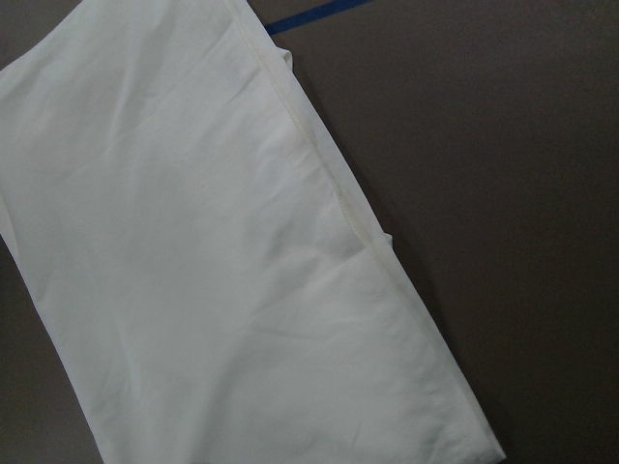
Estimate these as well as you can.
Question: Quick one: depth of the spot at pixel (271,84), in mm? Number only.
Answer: 346

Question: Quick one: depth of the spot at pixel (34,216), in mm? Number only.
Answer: 453

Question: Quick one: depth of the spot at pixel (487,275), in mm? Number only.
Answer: 286

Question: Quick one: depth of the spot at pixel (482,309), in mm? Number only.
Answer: 287

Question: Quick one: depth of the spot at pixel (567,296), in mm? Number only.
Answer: 268

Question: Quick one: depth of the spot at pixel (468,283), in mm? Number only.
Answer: 290

